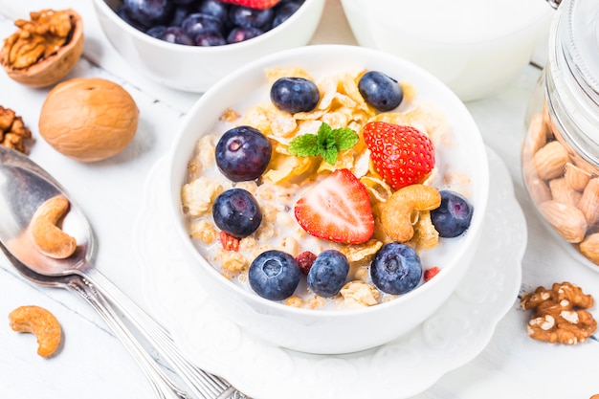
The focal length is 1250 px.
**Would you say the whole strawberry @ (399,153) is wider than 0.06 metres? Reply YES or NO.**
NO

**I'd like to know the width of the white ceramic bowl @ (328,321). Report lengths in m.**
0.117 metres, roughly.

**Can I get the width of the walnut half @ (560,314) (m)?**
It measures about 0.025 metres.

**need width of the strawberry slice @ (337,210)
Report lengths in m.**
roughly 0.029 metres

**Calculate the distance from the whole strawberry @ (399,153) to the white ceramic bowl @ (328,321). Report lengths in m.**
Roughly 0.069 metres.

